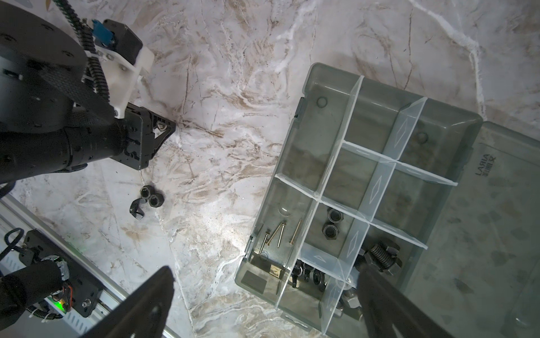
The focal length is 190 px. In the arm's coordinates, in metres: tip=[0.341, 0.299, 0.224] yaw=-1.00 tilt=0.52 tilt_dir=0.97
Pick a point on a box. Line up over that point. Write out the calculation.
Box: pixel (329, 123)
Going straight down, the gripper lands at: (293, 204)
Error right in the image ≈ 0.054 m
Error up in the image ≈ 0.115 m
Image right, in the arm's axes = (cos(yaw), sin(yaw)) = (cos(-1.00), sin(-1.00)) = (0.540, -0.841)
Image up, in the arm's axes = (-sin(yaw), cos(yaw)) = (0.841, 0.540)
Move = error right × image right + error up × image up = 0.054 × (0.540, -0.841) + 0.115 × (0.841, 0.540) = (0.126, 0.017) m
Target = tip + move = (0.341, 0.299) + (0.126, 0.017) = (0.467, 0.316) m
Length of the move = √(0.126² + 0.017²) = 0.127 m
Lined up before the move (within 0.02 m)? 0.127 ≥ 0.02, so no
